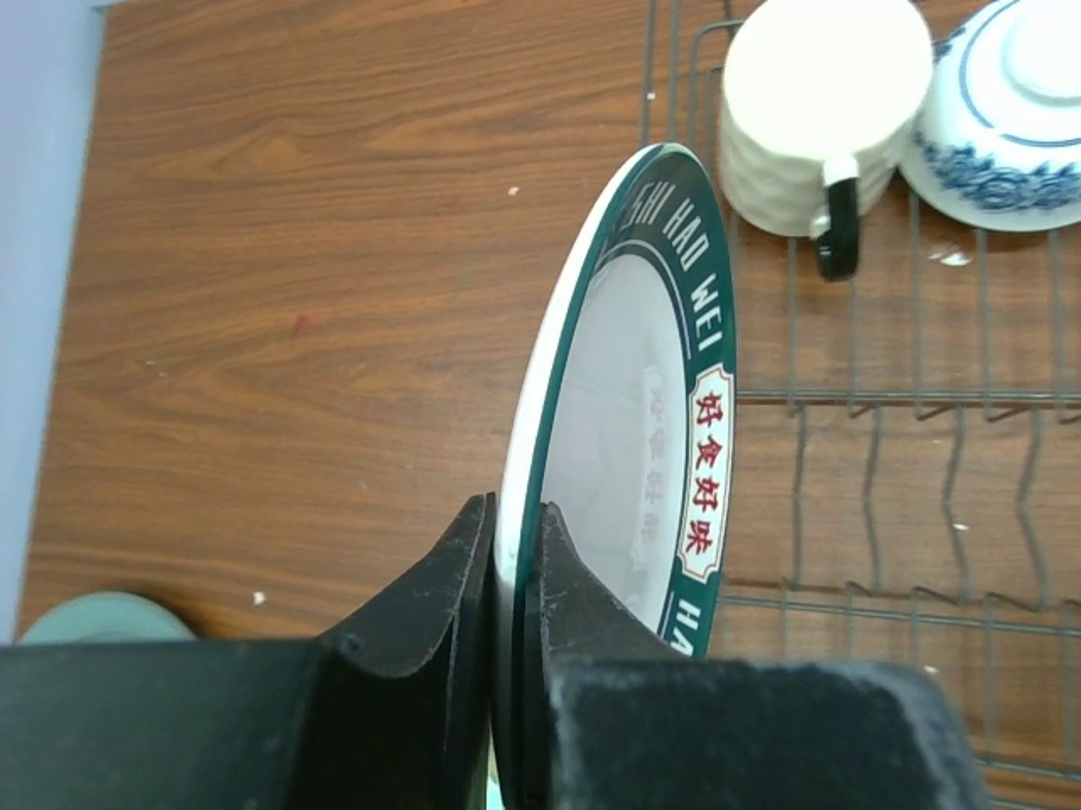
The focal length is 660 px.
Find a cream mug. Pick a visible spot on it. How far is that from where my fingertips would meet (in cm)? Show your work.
Where the fingertips would meet: at (514, 519), depth ≈ 14.8 cm
Cream mug: at (828, 76), depth ≈ 27.4 cm
Ahead = object depth - fingertip depth = 27.4 - 14.8 = 12.6 cm
Right of the fingertips ≈ 12.5 cm
Down from the fingertips ≈ -16.5 cm
Total distance = sqrt(ahead^2 + right^2 + down^2) = sqrt(12.6^2 + 12.5^2 + (-16.5)^2) = 24.2 cm
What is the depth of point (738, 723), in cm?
3.1
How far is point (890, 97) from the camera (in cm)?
26.9
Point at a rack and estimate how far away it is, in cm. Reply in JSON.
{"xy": [909, 392], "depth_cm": 34.7}
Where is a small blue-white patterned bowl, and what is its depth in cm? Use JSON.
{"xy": [992, 159], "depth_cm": 29.4}
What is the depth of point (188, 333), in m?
0.494
